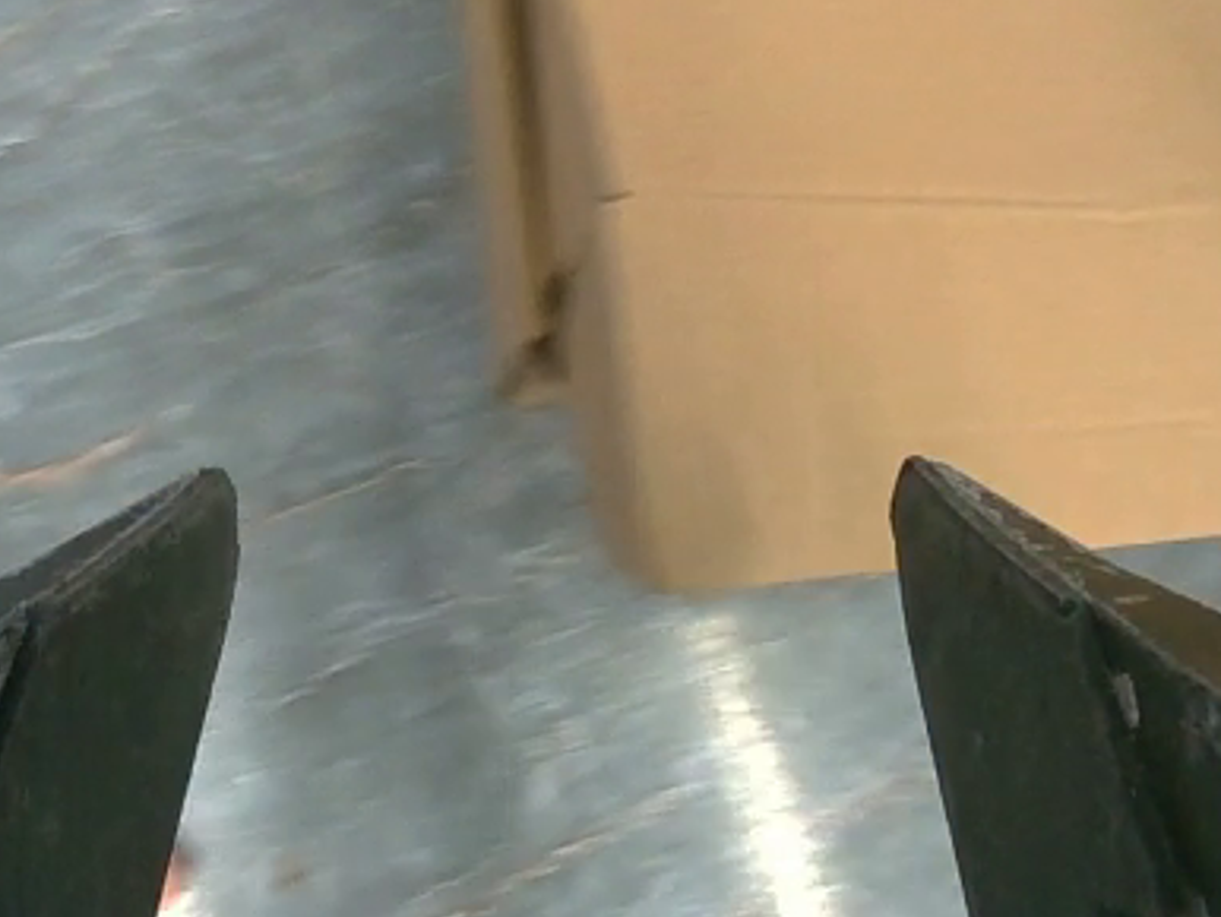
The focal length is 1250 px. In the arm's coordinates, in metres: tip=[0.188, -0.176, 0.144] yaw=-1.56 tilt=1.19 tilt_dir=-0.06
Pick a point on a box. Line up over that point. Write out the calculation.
Box: at (963, 90)
Spot straight below the gripper: (466, 608)
Gap right in the image: about 0.081 m
Gap up in the image: about 0.084 m
Image right, in the arm's axes = (cos(yaw), sin(yaw)) = (cos(-1.56), sin(-1.56)) = (0.011, -1.000)
Image up, in the arm's axes = (-sin(yaw), cos(yaw)) = (1.000, 0.011)
Move = gap right * image right + gap up * image up = 0.081 * (0.011, -1.000) + 0.084 * (1.000, 0.011) = (0.085, -0.080) m
Target = tip + move = (0.188, -0.176) + (0.085, -0.080) = (0.273, -0.256) m
Length of the move = sqrt(0.085^2 + (-0.080)^2) = 0.117 m
Already lined up (within 0.02 m)? 0.117 >= 0.02, so no
